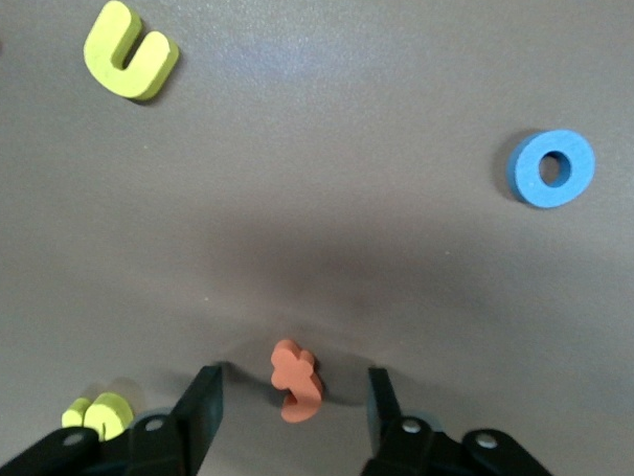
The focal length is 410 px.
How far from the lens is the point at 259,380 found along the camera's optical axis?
0.525 ft

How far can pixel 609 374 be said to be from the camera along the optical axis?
15.2cm

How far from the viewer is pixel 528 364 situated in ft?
0.50

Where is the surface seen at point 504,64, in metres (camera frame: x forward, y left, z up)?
(0.130, -0.061, 0.057)

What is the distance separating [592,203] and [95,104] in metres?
0.17

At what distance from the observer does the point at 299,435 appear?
16.5 cm

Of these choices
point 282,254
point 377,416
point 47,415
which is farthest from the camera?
point 47,415

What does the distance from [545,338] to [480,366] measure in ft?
0.09

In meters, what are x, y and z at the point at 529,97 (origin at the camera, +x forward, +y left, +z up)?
(0.132, -0.070, 0.046)

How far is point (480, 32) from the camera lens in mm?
129

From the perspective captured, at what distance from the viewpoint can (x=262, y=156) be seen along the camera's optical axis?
141 mm

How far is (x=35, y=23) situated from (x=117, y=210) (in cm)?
6.6

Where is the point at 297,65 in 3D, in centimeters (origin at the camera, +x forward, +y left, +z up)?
(13.3, 0.6, 5.7)

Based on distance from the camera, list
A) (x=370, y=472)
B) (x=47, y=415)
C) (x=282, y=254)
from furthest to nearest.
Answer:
(x=47, y=415) > (x=282, y=254) > (x=370, y=472)

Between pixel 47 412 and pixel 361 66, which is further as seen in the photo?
pixel 47 412

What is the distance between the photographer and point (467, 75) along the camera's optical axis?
132mm

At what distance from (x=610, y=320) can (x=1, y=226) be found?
22.9 centimetres

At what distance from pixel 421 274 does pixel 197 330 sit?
0.09 metres

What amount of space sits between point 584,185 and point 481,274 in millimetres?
44

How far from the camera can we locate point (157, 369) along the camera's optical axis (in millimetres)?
161

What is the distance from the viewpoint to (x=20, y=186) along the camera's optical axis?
14.7cm

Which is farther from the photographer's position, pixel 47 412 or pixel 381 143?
pixel 47 412

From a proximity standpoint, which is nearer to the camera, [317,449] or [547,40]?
[547,40]
